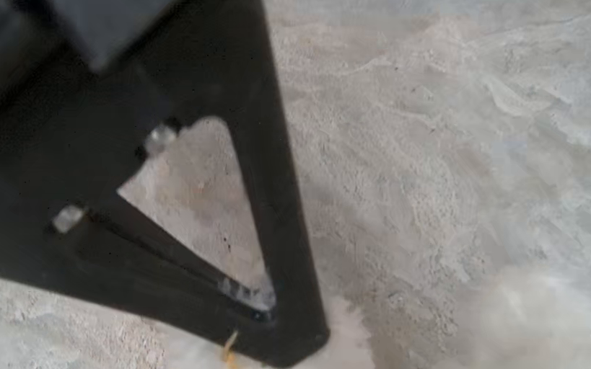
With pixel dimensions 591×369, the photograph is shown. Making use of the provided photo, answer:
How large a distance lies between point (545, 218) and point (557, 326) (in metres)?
0.15

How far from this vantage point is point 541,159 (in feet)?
1.15

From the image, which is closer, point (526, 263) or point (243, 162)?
point (243, 162)

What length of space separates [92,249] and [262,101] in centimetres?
4.2

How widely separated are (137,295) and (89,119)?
3.7cm

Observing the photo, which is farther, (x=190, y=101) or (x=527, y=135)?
(x=527, y=135)

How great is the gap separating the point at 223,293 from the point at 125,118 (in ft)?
0.16

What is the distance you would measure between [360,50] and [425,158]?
94mm

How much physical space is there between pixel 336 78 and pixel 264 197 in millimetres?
272

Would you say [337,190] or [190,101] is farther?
[337,190]

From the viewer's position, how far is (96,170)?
0.251 feet

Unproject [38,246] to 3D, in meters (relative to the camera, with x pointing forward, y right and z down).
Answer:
(0.079, -0.045, 0.010)

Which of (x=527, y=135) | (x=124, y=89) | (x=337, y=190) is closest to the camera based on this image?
(x=124, y=89)

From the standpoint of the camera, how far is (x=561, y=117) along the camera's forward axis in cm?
37.6

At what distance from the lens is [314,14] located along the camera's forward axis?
38.5 cm

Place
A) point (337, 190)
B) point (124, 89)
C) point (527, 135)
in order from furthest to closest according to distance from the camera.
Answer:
1. point (527, 135)
2. point (337, 190)
3. point (124, 89)

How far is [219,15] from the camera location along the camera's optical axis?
0.234 feet

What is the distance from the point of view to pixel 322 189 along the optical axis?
298mm

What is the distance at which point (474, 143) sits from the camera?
345 millimetres

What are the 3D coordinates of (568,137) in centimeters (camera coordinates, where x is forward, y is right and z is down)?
(36.6, 18.0, -2.6)

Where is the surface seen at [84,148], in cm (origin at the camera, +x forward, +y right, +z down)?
(7.4, -3.4, -0.5)

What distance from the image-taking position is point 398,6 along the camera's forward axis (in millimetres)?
410

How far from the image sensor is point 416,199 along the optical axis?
0.31 metres
